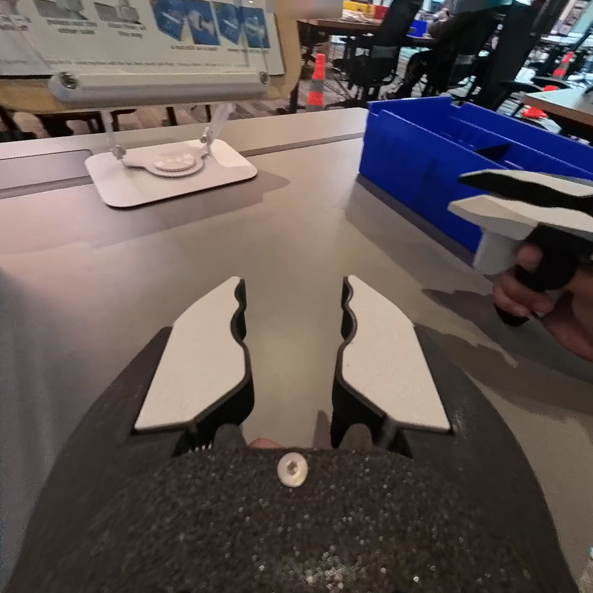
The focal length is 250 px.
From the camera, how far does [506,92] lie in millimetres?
1479

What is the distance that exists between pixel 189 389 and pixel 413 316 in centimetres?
24.3

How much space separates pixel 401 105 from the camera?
41.4 cm

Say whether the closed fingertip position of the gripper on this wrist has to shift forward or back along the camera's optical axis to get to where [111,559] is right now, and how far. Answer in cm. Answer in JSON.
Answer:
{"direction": "back", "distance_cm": 10.5}

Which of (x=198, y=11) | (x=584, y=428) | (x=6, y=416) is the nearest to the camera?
(x=6, y=416)

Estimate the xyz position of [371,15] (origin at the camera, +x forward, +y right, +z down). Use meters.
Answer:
(2.341, 0.705, -2.643)

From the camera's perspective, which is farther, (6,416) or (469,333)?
(469,333)

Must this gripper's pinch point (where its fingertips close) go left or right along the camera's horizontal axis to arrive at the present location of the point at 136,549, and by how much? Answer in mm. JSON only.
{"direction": "left", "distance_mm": 24}

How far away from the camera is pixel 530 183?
0.201m

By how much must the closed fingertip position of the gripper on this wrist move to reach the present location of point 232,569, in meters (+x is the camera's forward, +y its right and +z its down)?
(-0.106, -0.008, 0.051)

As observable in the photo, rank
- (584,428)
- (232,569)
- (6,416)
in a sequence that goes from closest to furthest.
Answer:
1. (232,569)
2. (6,416)
3. (584,428)

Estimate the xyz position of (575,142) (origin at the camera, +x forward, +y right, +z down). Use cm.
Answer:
(35.3, 39.5, -21.8)

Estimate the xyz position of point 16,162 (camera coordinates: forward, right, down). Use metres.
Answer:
(0.366, -0.413, -0.197)

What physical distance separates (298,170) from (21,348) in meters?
0.420

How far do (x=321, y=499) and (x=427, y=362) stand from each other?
5.1 cm

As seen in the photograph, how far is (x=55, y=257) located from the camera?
0.861ft

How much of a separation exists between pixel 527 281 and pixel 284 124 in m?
0.578

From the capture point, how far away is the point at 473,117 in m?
0.439

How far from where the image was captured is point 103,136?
0.448 meters

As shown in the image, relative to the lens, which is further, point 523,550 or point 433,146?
point 433,146

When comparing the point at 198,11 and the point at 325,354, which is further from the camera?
the point at 198,11

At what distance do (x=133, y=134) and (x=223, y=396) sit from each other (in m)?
0.588

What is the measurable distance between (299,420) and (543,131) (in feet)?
1.764

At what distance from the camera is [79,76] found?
0.211m

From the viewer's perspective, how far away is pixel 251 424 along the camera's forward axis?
0.596ft

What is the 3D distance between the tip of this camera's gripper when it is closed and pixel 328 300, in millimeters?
124

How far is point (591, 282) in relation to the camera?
17.6 cm
